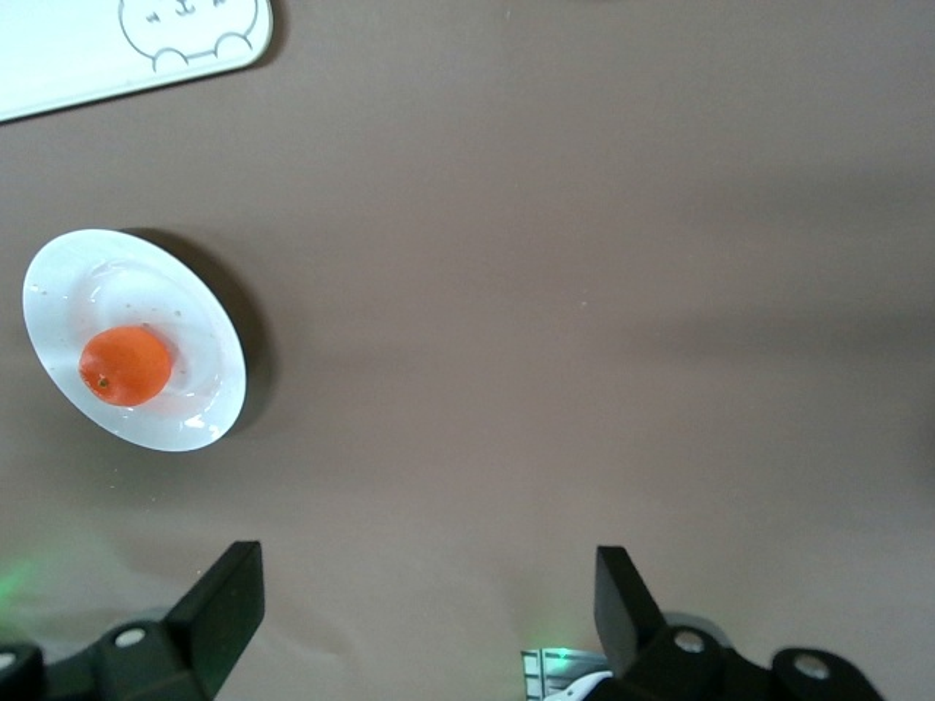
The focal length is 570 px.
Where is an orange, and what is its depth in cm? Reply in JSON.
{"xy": [124, 365], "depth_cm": 50.8}
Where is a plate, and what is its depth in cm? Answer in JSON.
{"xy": [95, 281], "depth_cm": 52.6}
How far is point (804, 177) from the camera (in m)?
0.384
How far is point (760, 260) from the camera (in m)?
0.413
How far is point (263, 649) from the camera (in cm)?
74.1
